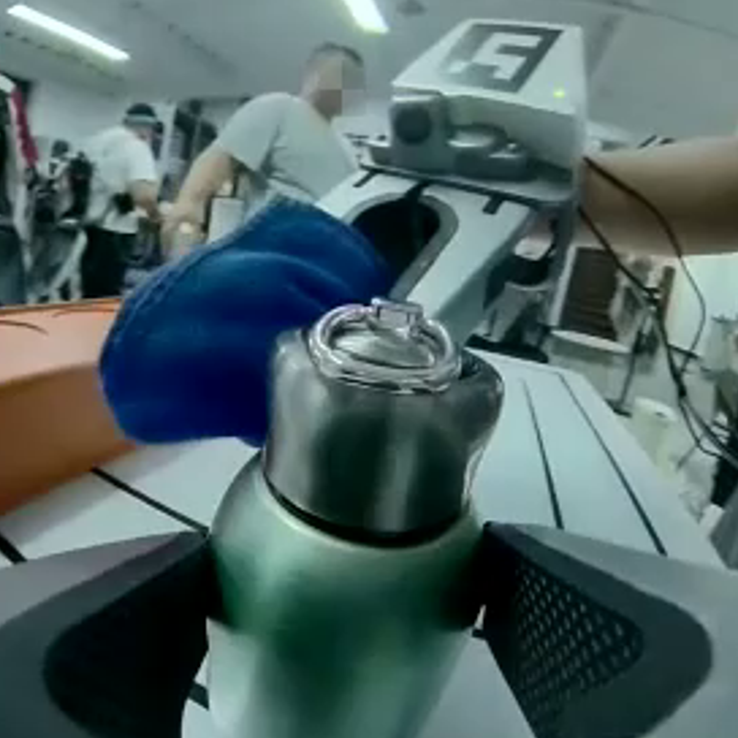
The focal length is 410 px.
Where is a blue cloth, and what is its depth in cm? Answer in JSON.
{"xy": [193, 337], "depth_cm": 10.0}
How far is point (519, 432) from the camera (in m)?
0.41
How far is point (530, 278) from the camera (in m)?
0.19
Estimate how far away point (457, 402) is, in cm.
6.9
